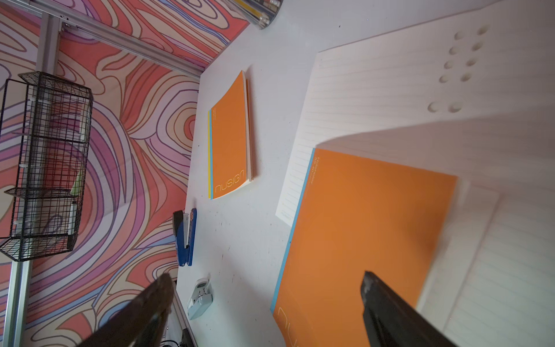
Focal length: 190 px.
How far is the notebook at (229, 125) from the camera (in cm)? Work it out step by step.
Real size ~ 21.7 cm
Edge pixels: (229, 87), (230, 191)
Size in the image = sqrt((230 - 229)**2 + (191 - 87)**2) = 104 px
Depth = focal length * real size / size in the image = 190 * 21.7 / 104 = 39.6 cm
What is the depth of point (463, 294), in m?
0.127
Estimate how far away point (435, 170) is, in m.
0.146
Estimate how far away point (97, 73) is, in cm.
57.6
